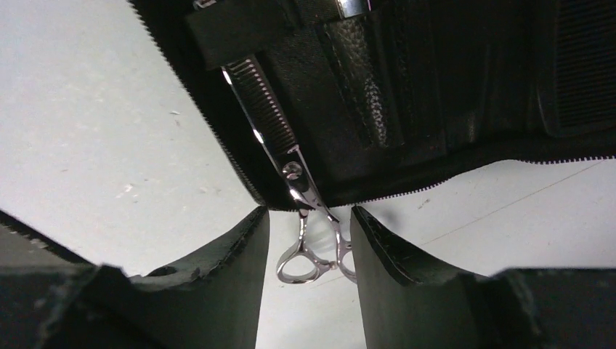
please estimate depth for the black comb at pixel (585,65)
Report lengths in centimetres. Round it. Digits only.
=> 11
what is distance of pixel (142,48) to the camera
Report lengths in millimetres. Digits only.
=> 116
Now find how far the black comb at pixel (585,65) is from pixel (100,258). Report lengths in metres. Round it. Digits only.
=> 0.25
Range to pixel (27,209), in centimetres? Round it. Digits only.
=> 16
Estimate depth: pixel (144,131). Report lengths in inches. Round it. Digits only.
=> 5
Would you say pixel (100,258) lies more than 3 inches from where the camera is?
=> Yes
